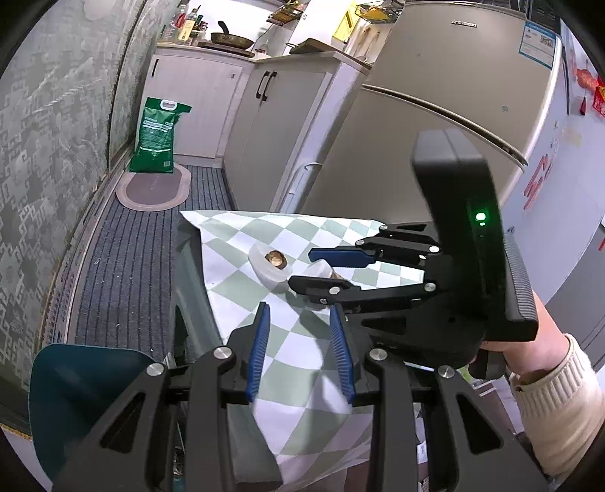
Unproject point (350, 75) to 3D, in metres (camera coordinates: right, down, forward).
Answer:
(0.124, -0.433, 0.443)

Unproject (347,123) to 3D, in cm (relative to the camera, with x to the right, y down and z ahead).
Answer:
(11.1, -29.8, 48.1)

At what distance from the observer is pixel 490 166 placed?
8.80 inches

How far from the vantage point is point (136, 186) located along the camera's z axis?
89.6 centimetres

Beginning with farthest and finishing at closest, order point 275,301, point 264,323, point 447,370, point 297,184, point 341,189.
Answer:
1. point 297,184
2. point 341,189
3. point 275,301
4. point 264,323
5. point 447,370

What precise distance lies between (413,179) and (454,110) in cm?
14.5

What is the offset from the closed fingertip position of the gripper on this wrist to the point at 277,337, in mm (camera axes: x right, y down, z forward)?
(-14, 21, 11)

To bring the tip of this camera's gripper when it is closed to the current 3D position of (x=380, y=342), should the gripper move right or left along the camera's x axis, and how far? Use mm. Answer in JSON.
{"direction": "right", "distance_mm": 41}

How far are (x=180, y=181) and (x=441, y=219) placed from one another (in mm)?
1278

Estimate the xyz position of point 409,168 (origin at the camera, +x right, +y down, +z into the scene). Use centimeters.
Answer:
(18.6, -13.9, 34.4)

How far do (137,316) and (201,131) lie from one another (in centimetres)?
109.5

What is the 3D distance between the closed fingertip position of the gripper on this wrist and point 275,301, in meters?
0.04

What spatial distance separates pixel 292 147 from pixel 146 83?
1030 millimetres

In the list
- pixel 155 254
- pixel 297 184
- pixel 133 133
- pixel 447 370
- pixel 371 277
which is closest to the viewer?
pixel 447 370

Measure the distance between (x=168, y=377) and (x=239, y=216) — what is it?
0.597 feet

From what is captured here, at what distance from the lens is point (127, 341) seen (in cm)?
43.4

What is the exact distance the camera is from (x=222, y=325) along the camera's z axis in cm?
12.7

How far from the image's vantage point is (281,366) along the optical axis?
0.12m

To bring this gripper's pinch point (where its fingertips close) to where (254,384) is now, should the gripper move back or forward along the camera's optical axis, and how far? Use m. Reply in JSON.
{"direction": "back", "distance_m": 0.059}

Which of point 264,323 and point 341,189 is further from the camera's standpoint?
point 341,189

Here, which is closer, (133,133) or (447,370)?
(447,370)

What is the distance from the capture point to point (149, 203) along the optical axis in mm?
856

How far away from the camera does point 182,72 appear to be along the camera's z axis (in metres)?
0.84

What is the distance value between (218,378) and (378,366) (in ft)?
0.18

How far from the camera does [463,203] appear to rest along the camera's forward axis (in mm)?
63

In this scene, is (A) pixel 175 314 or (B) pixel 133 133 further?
(B) pixel 133 133

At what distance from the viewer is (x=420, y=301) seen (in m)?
0.12
